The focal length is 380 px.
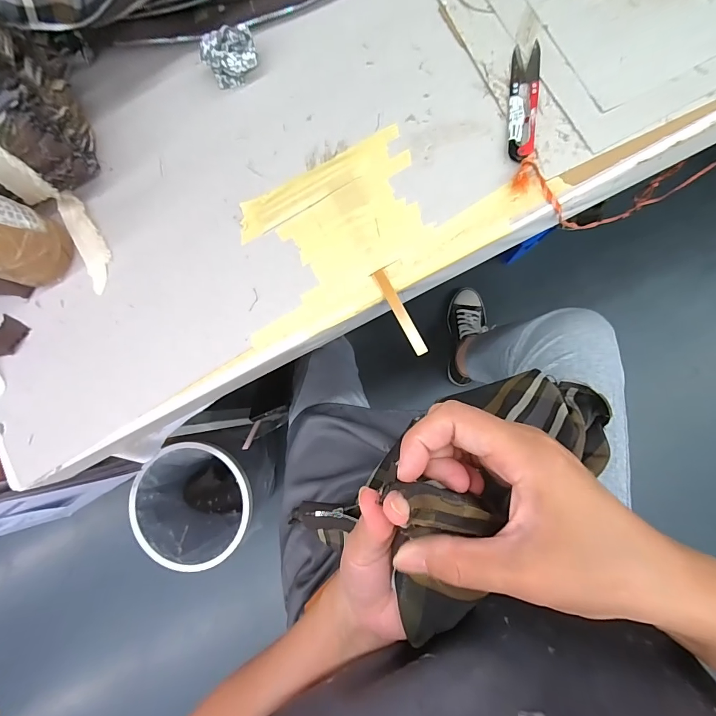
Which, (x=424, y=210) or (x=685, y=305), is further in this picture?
(x=685, y=305)

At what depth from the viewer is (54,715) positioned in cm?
120.2

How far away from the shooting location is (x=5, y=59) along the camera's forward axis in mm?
299

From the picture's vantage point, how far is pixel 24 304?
14.41 inches

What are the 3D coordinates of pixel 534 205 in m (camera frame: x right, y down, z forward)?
(0.144, -0.124, 0.313)

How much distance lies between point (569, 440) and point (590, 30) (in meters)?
0.339

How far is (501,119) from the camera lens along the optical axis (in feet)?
1.058

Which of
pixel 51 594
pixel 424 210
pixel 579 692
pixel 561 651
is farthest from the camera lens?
pixel 51 594

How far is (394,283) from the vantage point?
323 millimetres

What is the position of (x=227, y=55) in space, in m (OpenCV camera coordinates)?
(-0.114, -0.265, 0.337)

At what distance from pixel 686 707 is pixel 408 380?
87.8cm

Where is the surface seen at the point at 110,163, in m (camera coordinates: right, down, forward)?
(-0.241, -0.189, 0.374)

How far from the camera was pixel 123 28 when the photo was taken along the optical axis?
1.164 ft

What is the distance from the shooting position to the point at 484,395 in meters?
0.304

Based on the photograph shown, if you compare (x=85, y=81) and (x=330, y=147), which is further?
(x=85, y=81)

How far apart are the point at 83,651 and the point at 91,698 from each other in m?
0.161

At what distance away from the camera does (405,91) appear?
33.9cm

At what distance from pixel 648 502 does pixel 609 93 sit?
132.2 centimetres

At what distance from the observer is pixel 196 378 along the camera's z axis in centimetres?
33.7

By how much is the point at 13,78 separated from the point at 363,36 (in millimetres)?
290

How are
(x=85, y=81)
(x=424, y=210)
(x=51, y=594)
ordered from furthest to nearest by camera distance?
(x=51, y=594) → (x=85, y=81) → (x=424, y=210)

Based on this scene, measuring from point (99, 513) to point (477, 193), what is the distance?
1.400 m
